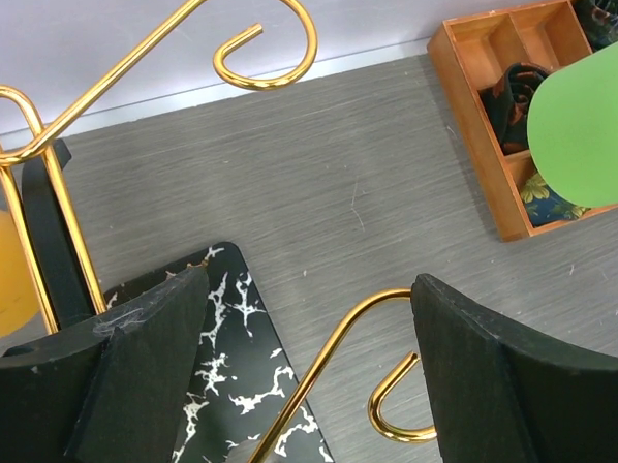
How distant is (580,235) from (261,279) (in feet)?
1.26

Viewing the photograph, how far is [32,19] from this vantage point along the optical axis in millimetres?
304

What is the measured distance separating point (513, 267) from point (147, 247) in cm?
40.1

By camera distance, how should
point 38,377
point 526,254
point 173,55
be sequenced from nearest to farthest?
point 38,377 → point 173,55 → point 526,254

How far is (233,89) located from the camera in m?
0.45

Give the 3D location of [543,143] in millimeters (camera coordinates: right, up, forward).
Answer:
(130, 49, 220)

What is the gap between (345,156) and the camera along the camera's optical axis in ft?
1.50

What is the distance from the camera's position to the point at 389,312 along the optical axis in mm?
429

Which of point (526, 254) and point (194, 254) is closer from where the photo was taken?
point (194, 254)

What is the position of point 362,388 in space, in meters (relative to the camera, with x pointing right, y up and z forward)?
(0.054, -0.159, 0.411)

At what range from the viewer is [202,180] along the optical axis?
0.43m

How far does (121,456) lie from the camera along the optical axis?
8.5 centimetres

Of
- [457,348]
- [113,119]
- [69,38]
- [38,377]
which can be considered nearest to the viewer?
[38,377]

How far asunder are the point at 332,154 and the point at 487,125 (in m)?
0.17

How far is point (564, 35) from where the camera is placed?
1.635ft

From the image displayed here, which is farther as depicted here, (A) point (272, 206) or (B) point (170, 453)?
(A) point (272, 206)

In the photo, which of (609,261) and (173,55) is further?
(609,261)

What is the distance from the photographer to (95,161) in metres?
0.42

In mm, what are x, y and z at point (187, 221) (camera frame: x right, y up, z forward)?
(-125, 10, 418)

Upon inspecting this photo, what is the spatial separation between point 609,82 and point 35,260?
252 millimetres

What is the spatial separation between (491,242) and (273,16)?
1.106ft

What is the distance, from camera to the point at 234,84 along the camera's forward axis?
0.17 metres

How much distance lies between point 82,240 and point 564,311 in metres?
0.50
